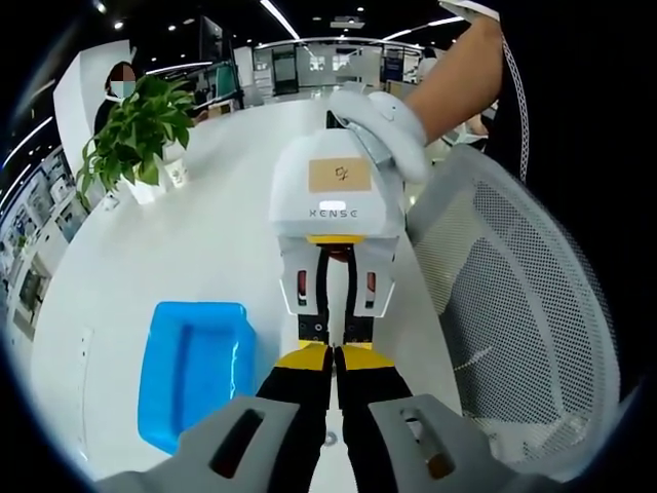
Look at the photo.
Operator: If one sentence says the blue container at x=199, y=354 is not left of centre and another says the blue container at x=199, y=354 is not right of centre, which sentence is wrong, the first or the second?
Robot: the first
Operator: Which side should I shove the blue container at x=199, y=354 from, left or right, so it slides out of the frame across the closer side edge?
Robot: right
